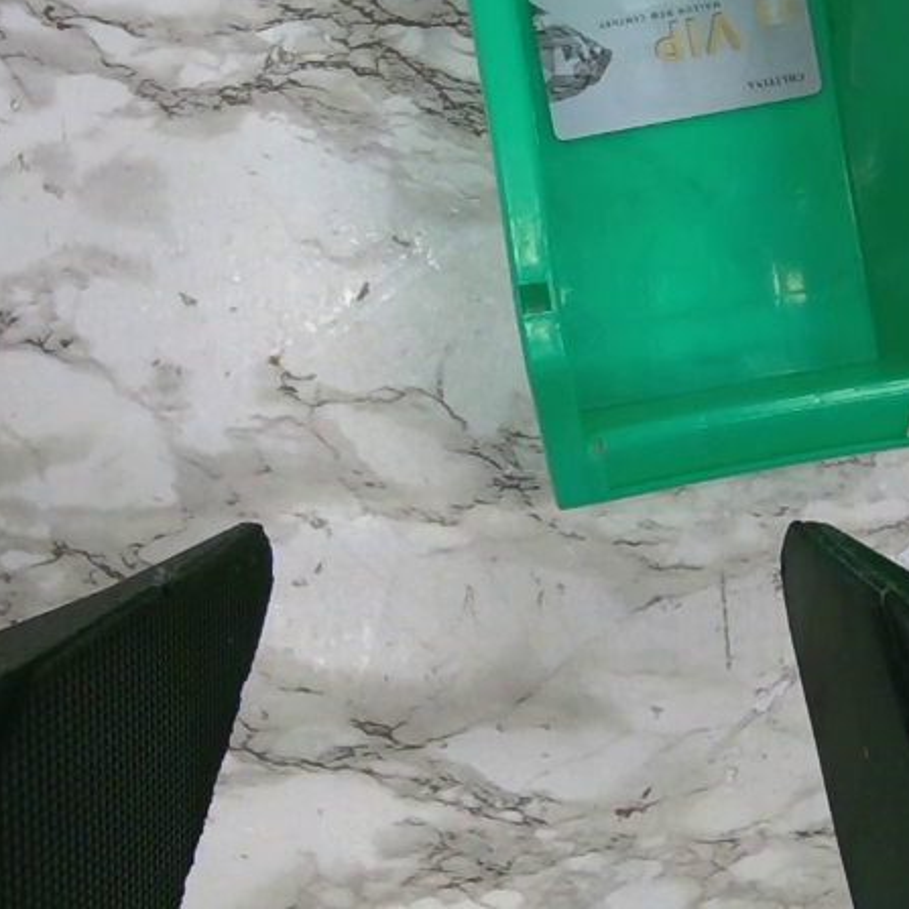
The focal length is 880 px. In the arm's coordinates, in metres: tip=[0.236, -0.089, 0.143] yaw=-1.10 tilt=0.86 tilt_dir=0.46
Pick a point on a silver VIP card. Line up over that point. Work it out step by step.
Silver VIP card: pixel (672, 23)
Going straight down, the gripper lands at: (535, 481)
Offset right in the picture: about 0.043 m
Offset up in the picture: about 0.145 m
Picture right, in the arm's axes = (cos(yaw), sin(yaw)) = (cos(-1.10), sin(-1.10)) = (0.454, -0.891)
Picture up, in the arm's axes = (-sin(yaw), cos(yaw)) = (0.891, 0.454)
Move = offset right * picture right + offset up * picture up = 0.043 * (0.454, -0.891) + 0.145 * (0.891, 0.454) = (0.149, 0.028) m
Target = tip + move = (0.236, -0.089) + (0.149, 0.028) = (0.385, -0.061) m
Distance to move = sqrt(0.149^2 + 0.028^2) = 0.152 m
Lined up before the move (within 0.02 m)? 0.152 >= 0.02, so no
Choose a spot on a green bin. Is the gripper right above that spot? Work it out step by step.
Green bin: pixel (761, 186)
Going straight down, the gripper lands at: (535, 481)
Offset right in the picture: about 0.072 m
Offset up in the picture: about 0.095 m
Picture right, in the arm's axes = (cos(yaw), sin(yaw)) = (cos(-1.10), sin(-1.10)) = (0.454, -0.891)
Picture up, in the arm's axes = (-sin(yaw), cos(yaw)) = (0.891, 0.454)
Move = offset right * picture right + offset up * picture up = 0.072 * (0.454, -0.891) + 0.095 * (0.891, 0.454) = (0.117, -0.021) m
Target = tip + move = (0.236, -0.089) + (0.117, -0.021) = (0.353, -0.110) m
Distance to move = sqrt(0.117^2 + (-0.021)^2) = 0.119 m
Lined up (within 0.02 m)? 0.119 >= 0.02, so no
